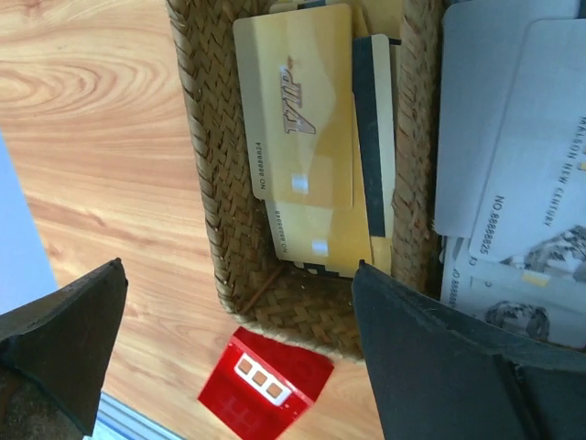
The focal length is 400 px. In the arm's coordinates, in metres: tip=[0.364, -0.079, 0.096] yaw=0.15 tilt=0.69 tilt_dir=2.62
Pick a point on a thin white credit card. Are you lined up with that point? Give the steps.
Thin white credit card: pixel (548, 231)
Going straight down, the gripper lands at: (308, 212)
Gap right in the image ≈ 0.094 m
Gap up in the image ≈ 0.019 m, ignoring height (the point only appears below the landing spot because of the viewpoint)
Image right, in the arm's axes = (cos(yaw), sin(yaw)) = (cos(0.15), sin(0.15)) = (0.989, 0.149)
Image up, in the arm's axes = (-sin(yaw), cos(yaw)) = (-0.149, 0.989)
Move = gap right × image right + gap up × image up = 0.094 × (0.989, 0.149) + 0.019 × (-0.149, 0.989) = (0.090, 0.033) m
Target = tip + move = (0.364, -0.079) + (0.090, 0.033) = (0.454, -0.046) m
Length of the move = √(0.090² + 0.033²) = 0.096 m
Lined up (within 0.02 m)? 0.096 ≥ 0.02, so no
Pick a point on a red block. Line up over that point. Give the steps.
Red block: pixel (272, 366)
Going straight down, the gripper lands at: (308, 212)
Gap right in the image ≈ -0.009 m
Gap up in the image ≈ -0.104 m
Image right, in the arm's axes = (cos(yaw), sin(yaw)) = (cos(0.15), sin(0.15)) = (0.989, 0.149)
Image up, in the arm's axes = (-sin(yaw), cos(yaw)) = (-0.149, 0.989)
Move = gap right × image right + gap up × image up = -0.009 × (0.989, 0.149) + (-0.104) × (-0.149, 0.989) = (0.007, -0.104) m
Target = tip + move = (0.364, -0.079) + (0.007, -0.104) = (0.371, -0.183) m
Length of the move = √(0.007² + (-0.104)²) = 0.104 m
Already lined up (within 0.02 m)? 0.104 ≥ 0.02, so no
